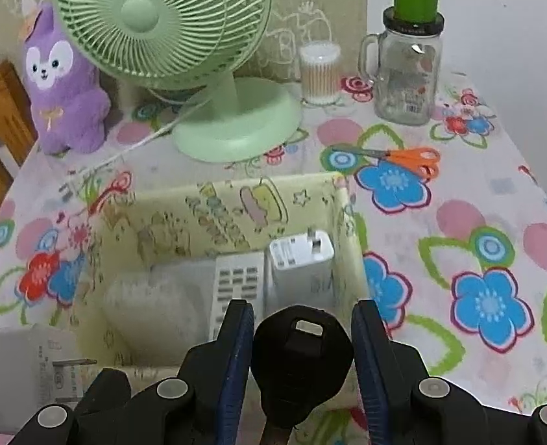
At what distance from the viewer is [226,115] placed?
0.494 m

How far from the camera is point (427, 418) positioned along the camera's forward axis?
70mm

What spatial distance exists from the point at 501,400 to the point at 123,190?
0.458 m

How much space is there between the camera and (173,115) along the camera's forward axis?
561 millimetres

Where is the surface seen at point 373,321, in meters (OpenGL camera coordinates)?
(0.027, -0.027, -0.106)

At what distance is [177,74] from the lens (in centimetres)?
35.9

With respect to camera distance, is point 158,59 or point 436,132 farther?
point 436,132

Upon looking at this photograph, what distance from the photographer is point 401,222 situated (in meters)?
0.384

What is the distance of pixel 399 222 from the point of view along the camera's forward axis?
1.260 feet

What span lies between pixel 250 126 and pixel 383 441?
1.465 feet

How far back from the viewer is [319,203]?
12.49 inches

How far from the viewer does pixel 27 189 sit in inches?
19.68

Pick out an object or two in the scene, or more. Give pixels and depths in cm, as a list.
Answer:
- scissors [409,157]: 44.2 cm
- key [302,355]: 11.0 cm
- jar [409,79]: 42.7 cm
- tablecloth [487,222]: 36.9 cm

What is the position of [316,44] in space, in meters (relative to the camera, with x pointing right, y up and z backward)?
(0.056, 0.239, -0.499)

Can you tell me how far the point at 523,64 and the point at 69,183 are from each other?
74.6 cm

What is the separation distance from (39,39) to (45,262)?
0.307m

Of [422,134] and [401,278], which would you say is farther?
[422,134]

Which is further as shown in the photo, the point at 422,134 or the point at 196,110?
the point at 196,110
